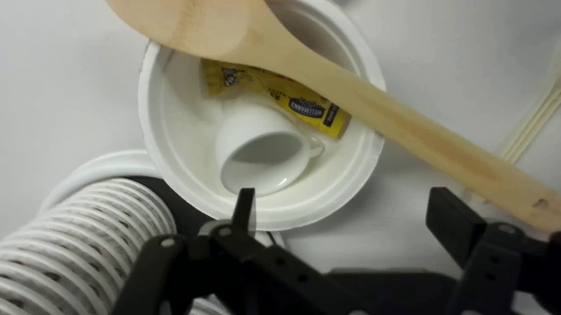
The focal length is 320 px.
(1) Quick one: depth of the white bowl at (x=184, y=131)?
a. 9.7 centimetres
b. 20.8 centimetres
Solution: b
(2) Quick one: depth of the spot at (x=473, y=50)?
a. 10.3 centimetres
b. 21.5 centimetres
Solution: b
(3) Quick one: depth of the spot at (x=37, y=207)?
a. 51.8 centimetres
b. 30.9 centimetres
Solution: b
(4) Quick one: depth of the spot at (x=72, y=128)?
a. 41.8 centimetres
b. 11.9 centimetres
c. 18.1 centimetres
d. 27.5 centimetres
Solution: d
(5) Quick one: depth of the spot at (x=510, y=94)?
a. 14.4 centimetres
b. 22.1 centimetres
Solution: b
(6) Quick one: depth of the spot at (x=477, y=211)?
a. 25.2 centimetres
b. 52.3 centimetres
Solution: a
